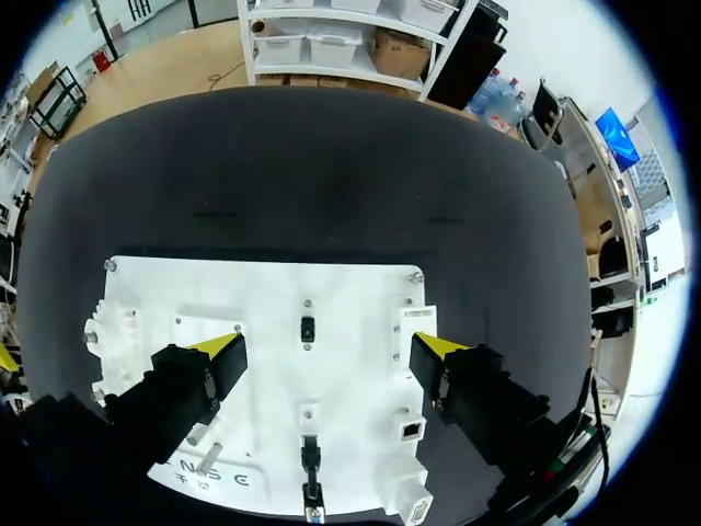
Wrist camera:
(1) How far is the small black plug at x=307, y=327 away from the spot at x=244, y=171, in cm? Format: JSON
Solution: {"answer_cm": 14.6}
(2) How far apart are the spot at x=376, y=264 and the spot at x=248, y=212 in real space, point to point, in cm? Format: JSON
Solution: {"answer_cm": 11.4}
(3) How far away from the viewer does the small black plug at x=307, y=327 sit, in cm? Format: JSON
Solution: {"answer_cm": 14.5}
(4) Tell me the distance between the camera and the spot at x=197, y=161. In cm, please. Format: JSON
Solution: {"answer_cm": 18.6}
(5) From where this photo was taken, how far away is the spot at x=260, y=259, in cm? Format: JSON
Solution: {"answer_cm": 17.3}
(6) Distance, the spot at x=197, y=161 to the spot at x=180, y=184, in cm? Format: JSON
Solution: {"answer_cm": 2.9}
